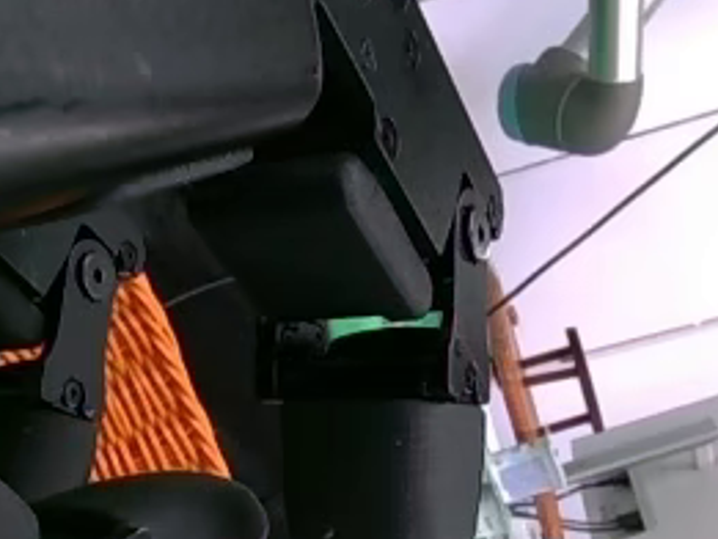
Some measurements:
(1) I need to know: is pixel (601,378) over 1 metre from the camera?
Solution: Yes
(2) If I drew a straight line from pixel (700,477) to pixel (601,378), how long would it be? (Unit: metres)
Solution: 0.673 metres
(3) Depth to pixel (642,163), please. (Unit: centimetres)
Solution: 214.1 centimetres
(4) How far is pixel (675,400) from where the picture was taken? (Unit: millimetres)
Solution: 2202 millimetres
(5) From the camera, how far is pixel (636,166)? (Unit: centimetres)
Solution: 214.1 centimetres
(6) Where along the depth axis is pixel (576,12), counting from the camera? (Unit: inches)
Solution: 78.2 inches
